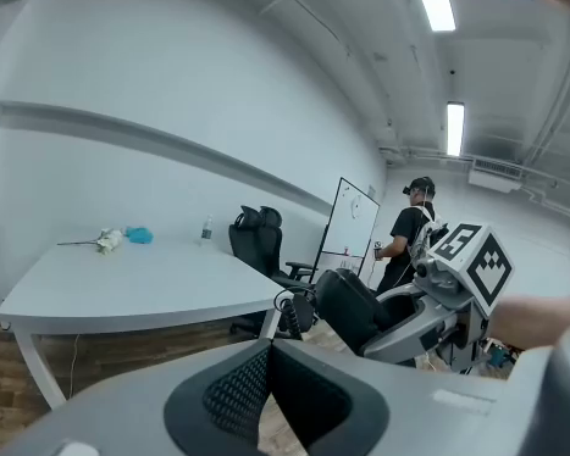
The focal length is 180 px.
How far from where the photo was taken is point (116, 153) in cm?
95.9

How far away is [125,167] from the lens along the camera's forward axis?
1.02 meters

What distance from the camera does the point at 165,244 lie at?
1.00 m

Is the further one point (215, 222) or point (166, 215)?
point (215, 222)

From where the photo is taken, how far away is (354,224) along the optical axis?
2.44 meters

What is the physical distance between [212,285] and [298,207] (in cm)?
179.7

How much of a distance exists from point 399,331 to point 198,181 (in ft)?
5.25

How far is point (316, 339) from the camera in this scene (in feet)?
5.33

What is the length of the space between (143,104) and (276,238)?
1.41 meters

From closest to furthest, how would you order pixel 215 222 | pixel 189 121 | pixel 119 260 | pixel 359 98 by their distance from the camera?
pixel 119 260, pixel 189 121, pixel 215 222, pixel 359 98

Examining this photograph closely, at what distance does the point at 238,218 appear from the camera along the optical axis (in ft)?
4.57

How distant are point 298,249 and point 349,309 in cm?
230.6

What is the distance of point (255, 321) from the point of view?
125.3cm

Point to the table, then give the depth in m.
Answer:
[108,281], 0.426 m

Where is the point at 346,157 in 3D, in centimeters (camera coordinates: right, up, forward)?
(93.1, 108.0, 273.7)

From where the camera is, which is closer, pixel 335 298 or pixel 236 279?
pixel 335 298

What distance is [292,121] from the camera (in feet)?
6.21

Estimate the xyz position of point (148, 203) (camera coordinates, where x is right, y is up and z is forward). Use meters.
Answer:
(-1.008, 0.214, 1.170)
